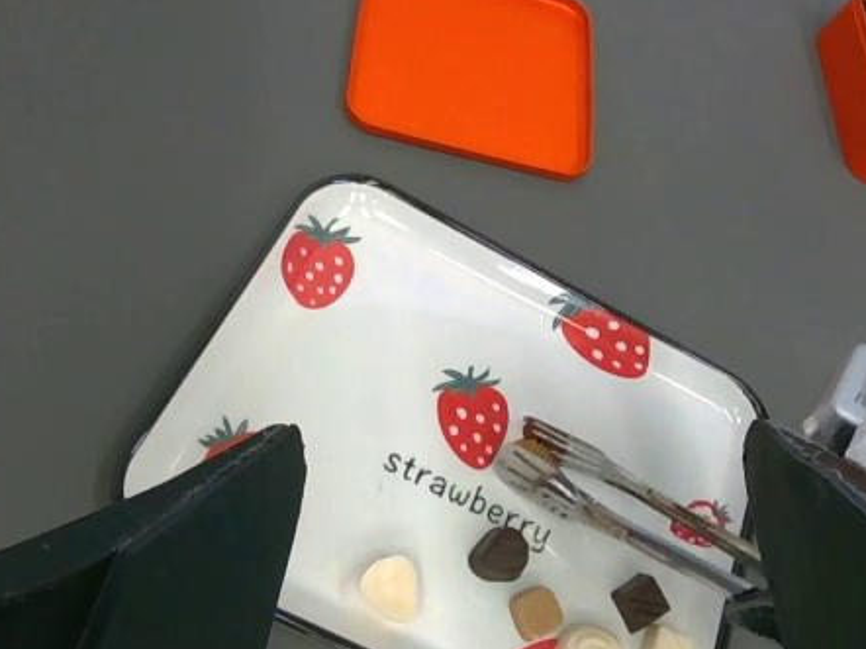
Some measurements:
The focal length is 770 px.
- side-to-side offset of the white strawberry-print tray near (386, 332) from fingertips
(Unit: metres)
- It's 0.084 metres to the left.
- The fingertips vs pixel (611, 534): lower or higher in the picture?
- In the picture, the fingertips appear higher than pixel (611, 534).
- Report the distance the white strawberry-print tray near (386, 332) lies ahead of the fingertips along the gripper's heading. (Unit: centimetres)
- Approximately 22.8 centimetres.
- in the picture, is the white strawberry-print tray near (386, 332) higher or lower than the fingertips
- The white strawberry-print tray near (386, 332) is higher in the picture.
